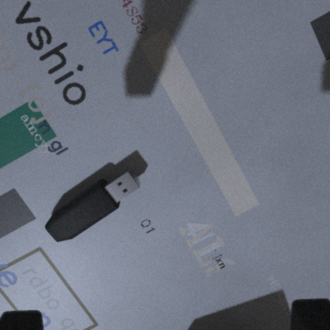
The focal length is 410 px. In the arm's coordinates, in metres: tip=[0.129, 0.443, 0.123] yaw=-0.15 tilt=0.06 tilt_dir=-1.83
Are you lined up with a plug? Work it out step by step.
Plug: pixel (91, 206)
Going straight down, the gripper lands at: (165, 210)
Gap right in the image ≈ -0.029 m
Gap up in the image ≈ 0.007 m
Image right, in the arm's axes = (cos(yaw), sin(yaw)) = (cos(-0.15), sin(-0.15)) = (0.989, -0.149)
Image up, in the arm's axes = (-sin(yaw), cos(yaw)) = (0.149, 0.989)
Move = gap right × image right + gap up × image up = -0.029 × (0.989, -0.149) + 0.007 × (0.149, 0.989) = (-0.028, 0.011) m
Target = tip + move = (0.129, 0.443) + (-0.028, 0.011) = (0.101, 0.454) m
Distance to move = √((-0.028)² + 0.011²) = 0.030 m
Lined up (within 0.02 m)? 0.030 ≥ 0.02, so no
